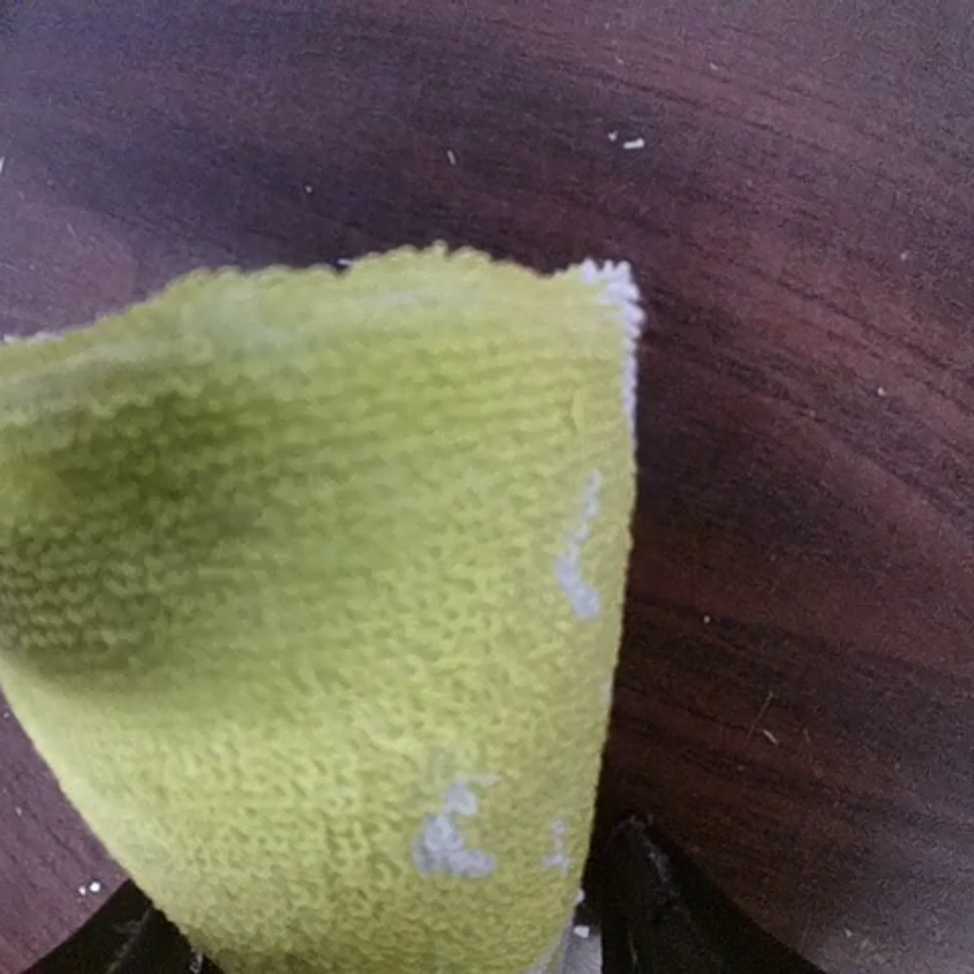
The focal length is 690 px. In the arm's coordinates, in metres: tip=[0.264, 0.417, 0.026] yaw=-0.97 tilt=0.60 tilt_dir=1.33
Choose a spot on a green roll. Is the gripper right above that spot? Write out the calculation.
Green roll: at (315, 609)
Where the gripper would land: (450, 815)
Error right in the image ~ 0.016 m (measured parallel to the ground, though from here the point appears left of the landing spot)
Error up in the image ~ 0.046 m
Image right, in the arm's axes = (cos(yaw), sin(yaw)) = (cos(-0.97), sin(-0.97)) = (0.565, -0.825)
Image up, in the arm's axes = (-sin(yaw), cos(yaw)) = (0.825, 0.565)
Move = error right * image right + error up * image up = 0.016 * (0.565, -0.825) + 0.046 * (0.825, 0.565) = (0.047, 0.013) m
Goal = tip + move = (0.264, 0.417) + (0.047, 0.013) = (0.311, 0.430) m
Length of the move = sqrt(0.047**2 + 0.013**2) = 0.049 m
Lined up (within 0.02 m)? 0.049 >= 0.02, so no
